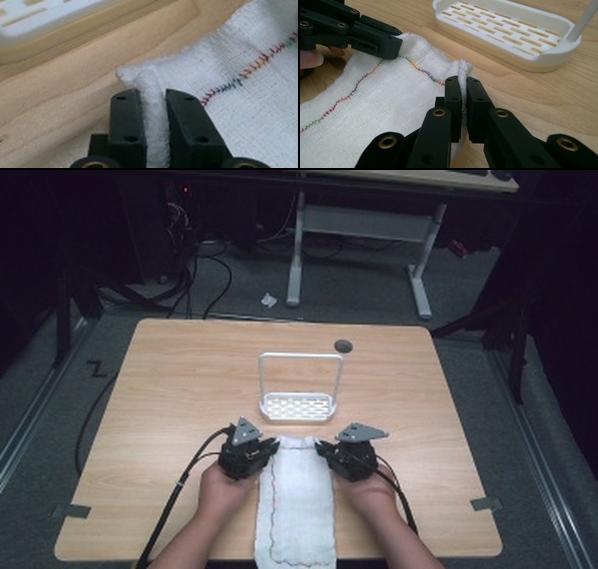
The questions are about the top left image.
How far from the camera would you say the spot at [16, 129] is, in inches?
Approximately 4.7 in.
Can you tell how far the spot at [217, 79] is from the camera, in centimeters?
Approximately 14.1 cm.
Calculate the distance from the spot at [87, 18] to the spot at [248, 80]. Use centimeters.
Approximately 7.8 cm.
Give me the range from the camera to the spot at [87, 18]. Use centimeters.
Approximately 15.6 cm.
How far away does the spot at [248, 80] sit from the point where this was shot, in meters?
Approximately 0.143 m.
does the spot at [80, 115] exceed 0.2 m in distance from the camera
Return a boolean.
False
